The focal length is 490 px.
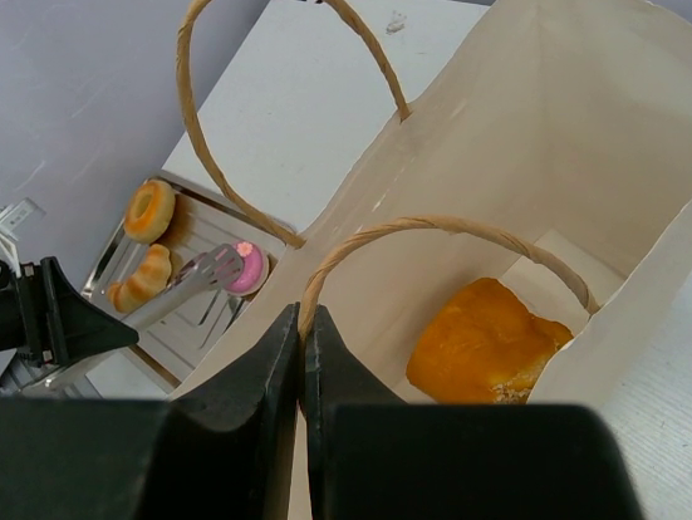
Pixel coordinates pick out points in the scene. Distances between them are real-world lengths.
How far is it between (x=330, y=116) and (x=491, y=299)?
14.69 inches

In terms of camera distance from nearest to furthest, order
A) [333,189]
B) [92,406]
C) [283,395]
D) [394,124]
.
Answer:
[92,406], [283,395], [394,124], [333,189]

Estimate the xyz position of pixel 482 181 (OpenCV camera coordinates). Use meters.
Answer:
(0.087, -0.050, 0.318)

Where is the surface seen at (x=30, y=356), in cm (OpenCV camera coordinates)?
(-27.9, 8.5, 42.0)

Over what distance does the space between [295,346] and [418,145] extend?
0.164m

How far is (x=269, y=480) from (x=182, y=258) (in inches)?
26.83

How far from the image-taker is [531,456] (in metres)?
0.034

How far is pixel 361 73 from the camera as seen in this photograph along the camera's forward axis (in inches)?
26.05

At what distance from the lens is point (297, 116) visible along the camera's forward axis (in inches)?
27.13

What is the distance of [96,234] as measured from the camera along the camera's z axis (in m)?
0.791

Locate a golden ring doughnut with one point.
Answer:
[152,210]

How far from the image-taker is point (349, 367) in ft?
0.311

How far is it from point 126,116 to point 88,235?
0.662 feet

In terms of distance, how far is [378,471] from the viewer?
32 mm

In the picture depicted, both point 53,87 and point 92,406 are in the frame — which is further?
point 53,87

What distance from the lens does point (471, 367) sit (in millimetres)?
366

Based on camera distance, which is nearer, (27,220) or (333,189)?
(27,220)

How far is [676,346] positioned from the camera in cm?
40.9
